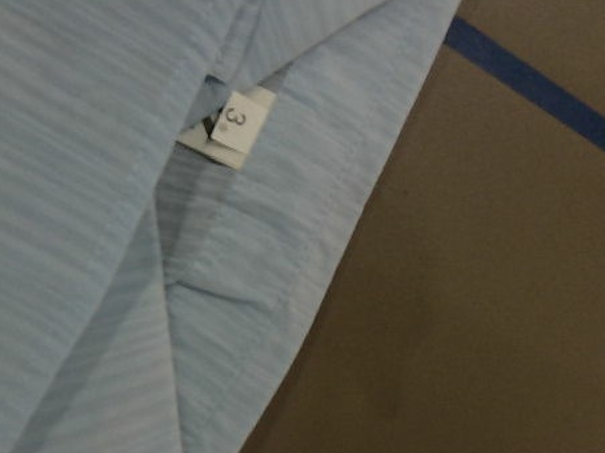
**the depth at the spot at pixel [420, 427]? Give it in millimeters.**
204 millimeters

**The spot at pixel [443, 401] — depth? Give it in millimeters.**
206 millimeters

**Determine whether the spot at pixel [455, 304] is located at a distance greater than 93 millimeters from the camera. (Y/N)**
Y

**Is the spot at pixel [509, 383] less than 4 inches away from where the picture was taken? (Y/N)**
N

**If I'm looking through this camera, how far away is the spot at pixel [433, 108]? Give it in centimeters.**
19.9 centimeters

